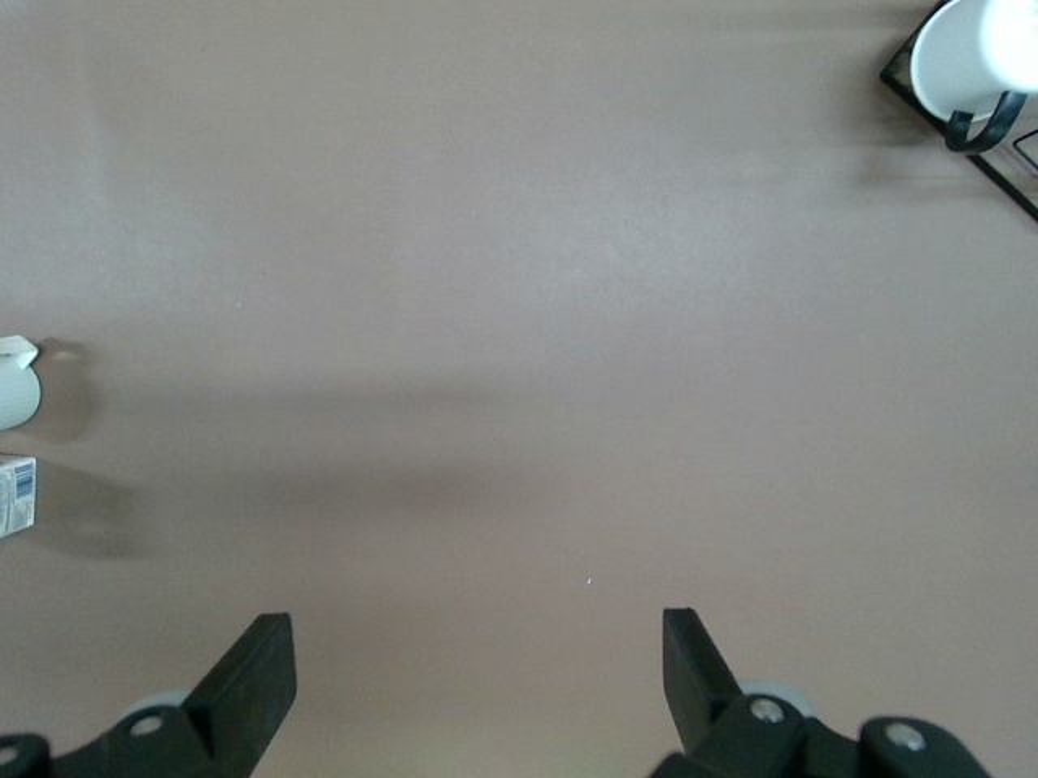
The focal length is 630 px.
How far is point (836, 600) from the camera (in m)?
0.643
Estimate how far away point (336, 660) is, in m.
0.661
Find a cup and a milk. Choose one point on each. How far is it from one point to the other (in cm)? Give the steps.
Cup: pixel (15, 380), depth: about 59.3 cm
Milk: pixel (15, 495), depth: about 61.1 cm
Offset across the image: about 11.4 cm
Depth offset = 61.1 - 59.3 = 1.8 cm
Distance = sqrt(offset across the image^2 + depth offset^2) = sqrt(11.4^2 + 1.8^2) = 11.5 cm
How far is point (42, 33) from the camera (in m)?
0.574
